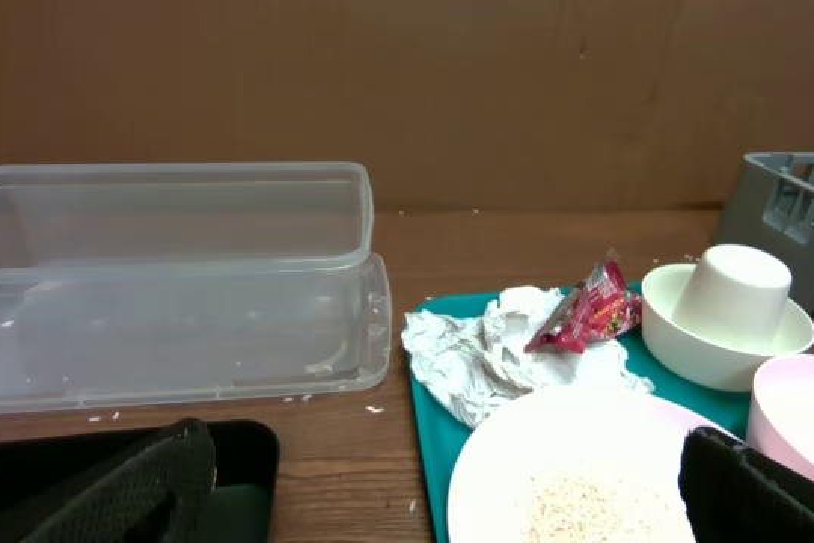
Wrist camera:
1. In the picture, does the teal tray seen at (721, 406) sit to the left or to the right of the jaws of the gripper?
right
2. Should a helper move the whitish bowl seen at (716, 367) left or right, as seen here, to put it in line with the gripper?
left
